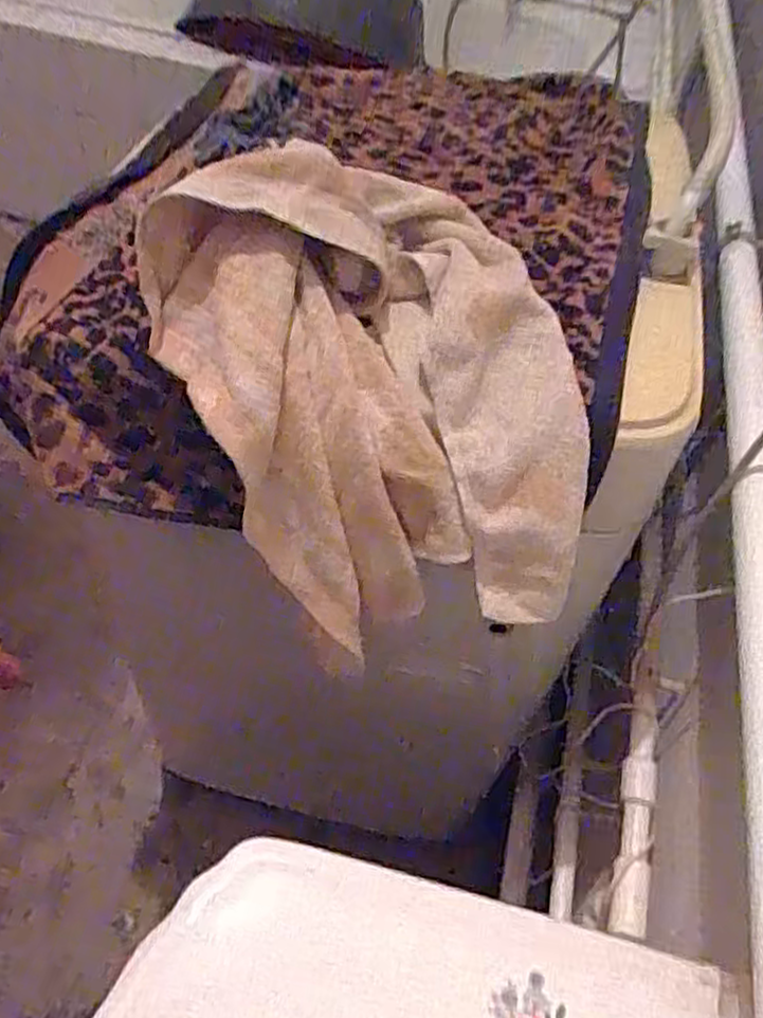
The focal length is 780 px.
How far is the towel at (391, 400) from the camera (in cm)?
47.6
